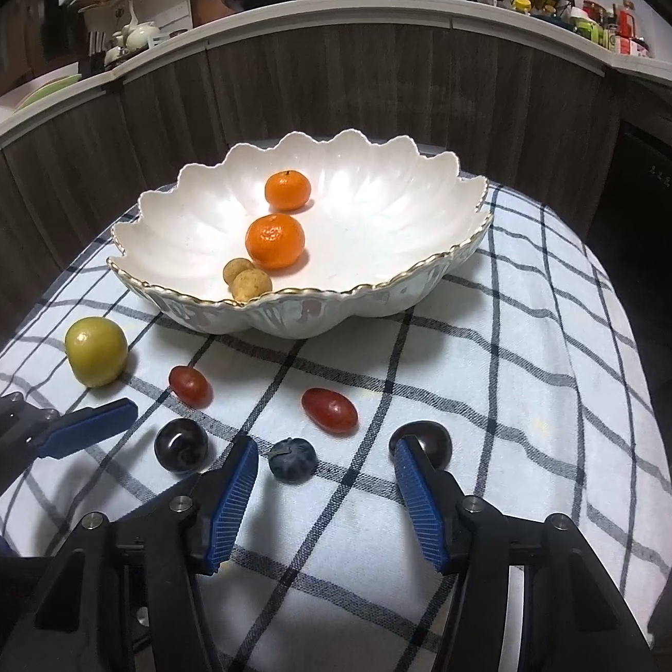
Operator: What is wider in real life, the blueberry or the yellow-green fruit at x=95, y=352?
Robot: the yellow-green fruit
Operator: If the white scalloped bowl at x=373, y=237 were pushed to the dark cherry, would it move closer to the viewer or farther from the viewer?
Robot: closer
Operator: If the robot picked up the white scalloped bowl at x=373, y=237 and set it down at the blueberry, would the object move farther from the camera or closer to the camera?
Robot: closer
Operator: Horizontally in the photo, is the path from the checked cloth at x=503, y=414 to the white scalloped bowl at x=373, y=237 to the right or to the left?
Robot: left
